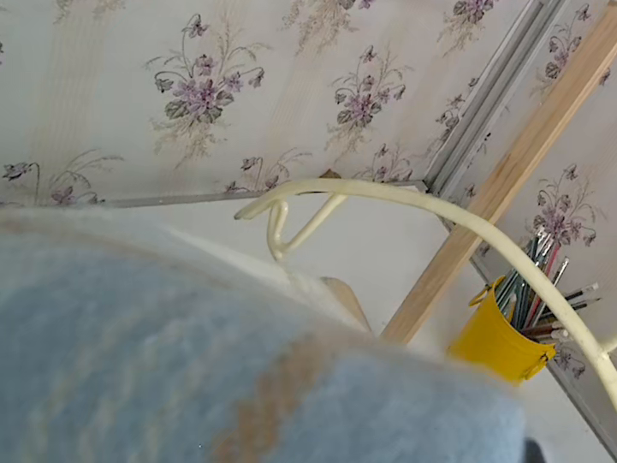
The z-distance from the camera to the point at (190,186) is 774 mm.
The range offset of the point at (175,50) beyond the point at (517,141) is 172 mm.
The distance from the point at (249,103) to the point at (175,50) is 112 mm.
Measured from the camera, the point at (213,114) is 713 mm away.
